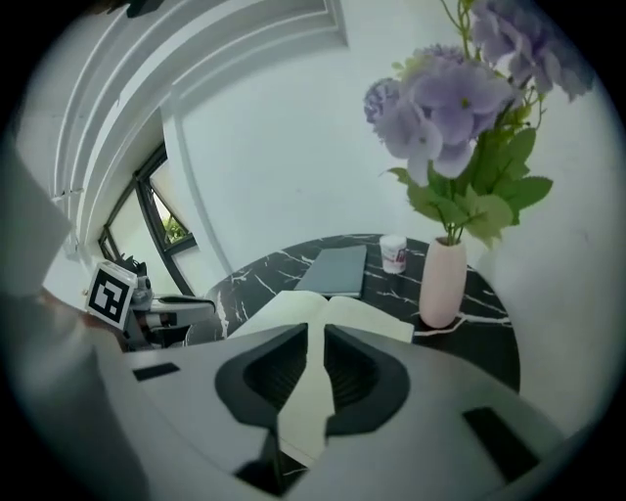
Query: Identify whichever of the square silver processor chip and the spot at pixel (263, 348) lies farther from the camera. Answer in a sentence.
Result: I don't see any square silver processor chip in this image.
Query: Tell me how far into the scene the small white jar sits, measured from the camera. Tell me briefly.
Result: 28.8 cm from the camera.
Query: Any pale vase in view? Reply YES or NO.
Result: YES
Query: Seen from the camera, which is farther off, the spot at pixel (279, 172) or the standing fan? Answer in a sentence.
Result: This photo doesn't show any standing fan.
